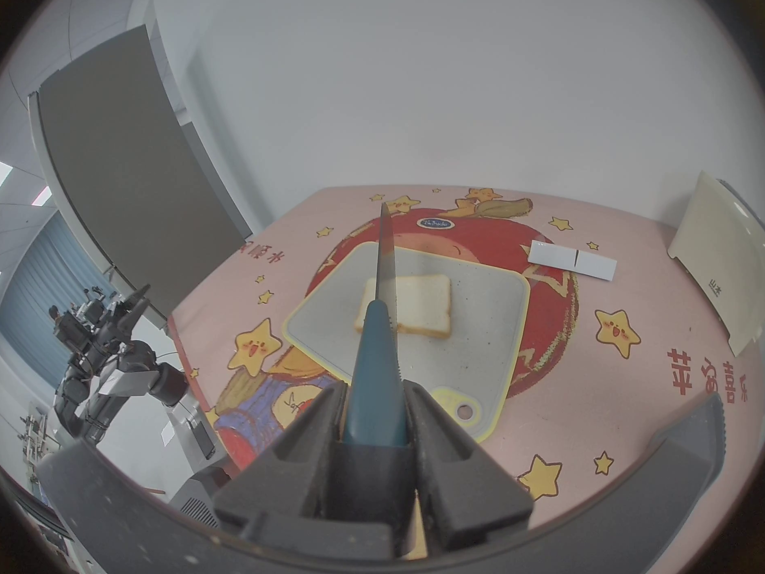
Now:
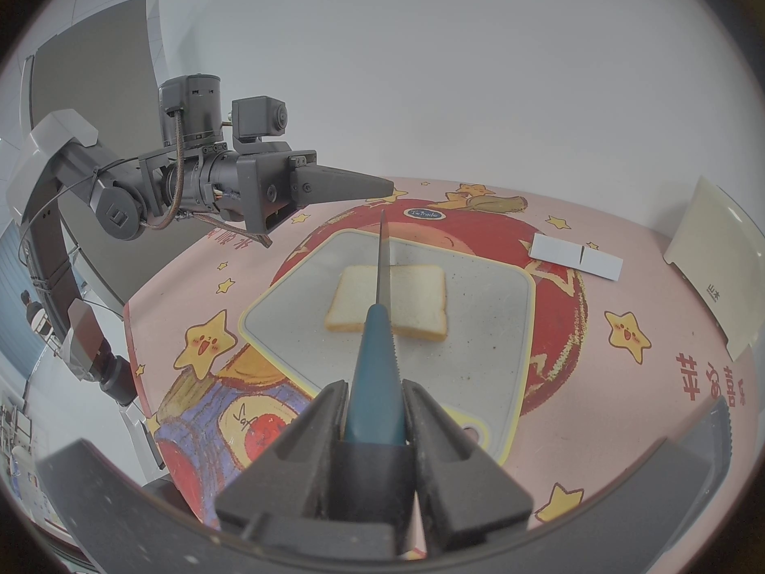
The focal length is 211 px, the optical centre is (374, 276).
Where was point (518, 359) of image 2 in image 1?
[508, 352]
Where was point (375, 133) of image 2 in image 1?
[386, 145]
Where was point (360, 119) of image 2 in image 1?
[371, 133]
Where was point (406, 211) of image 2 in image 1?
[419, 222]
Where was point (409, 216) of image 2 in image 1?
[421, 227]
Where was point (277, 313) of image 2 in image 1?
[314, 319]
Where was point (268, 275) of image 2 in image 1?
[302, 286]
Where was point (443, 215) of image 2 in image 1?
[452, 224]
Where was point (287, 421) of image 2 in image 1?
hidden
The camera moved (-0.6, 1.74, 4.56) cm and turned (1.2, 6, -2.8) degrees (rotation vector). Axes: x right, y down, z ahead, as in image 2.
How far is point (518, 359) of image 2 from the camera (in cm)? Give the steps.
Same point in image 1: (508, 352)
Lens distortion: too large to triangulate
Depth: about 13.4 cm
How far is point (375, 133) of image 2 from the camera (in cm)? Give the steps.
Same point in image 1: (386, 145)
Lens distortion: too large to triangulate
Depth: about 42.9 cm
